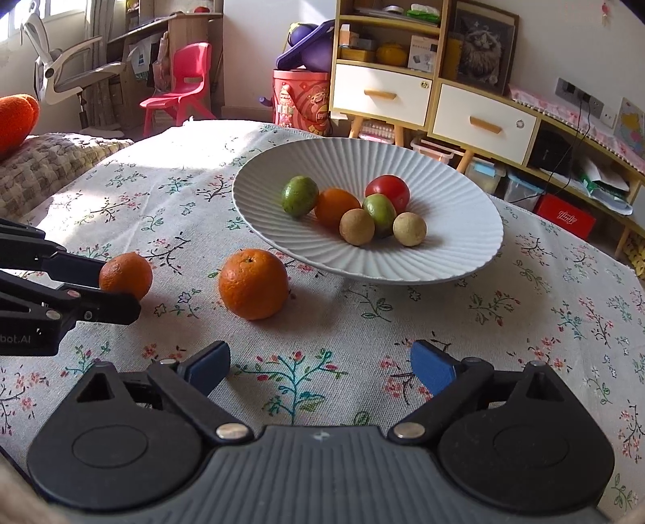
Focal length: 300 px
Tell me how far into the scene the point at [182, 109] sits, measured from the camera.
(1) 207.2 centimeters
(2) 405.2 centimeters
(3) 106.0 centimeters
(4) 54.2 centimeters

(3)

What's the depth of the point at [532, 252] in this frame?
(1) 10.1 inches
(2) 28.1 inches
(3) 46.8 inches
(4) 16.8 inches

(1)

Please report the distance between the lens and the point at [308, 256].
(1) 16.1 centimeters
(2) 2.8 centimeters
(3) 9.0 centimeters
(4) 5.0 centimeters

(1)

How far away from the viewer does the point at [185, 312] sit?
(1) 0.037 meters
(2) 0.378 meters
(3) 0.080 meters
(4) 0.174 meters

(4)

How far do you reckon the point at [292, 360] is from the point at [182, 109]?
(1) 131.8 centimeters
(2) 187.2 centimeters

(1)

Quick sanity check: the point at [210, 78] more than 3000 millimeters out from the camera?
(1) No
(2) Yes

(1)

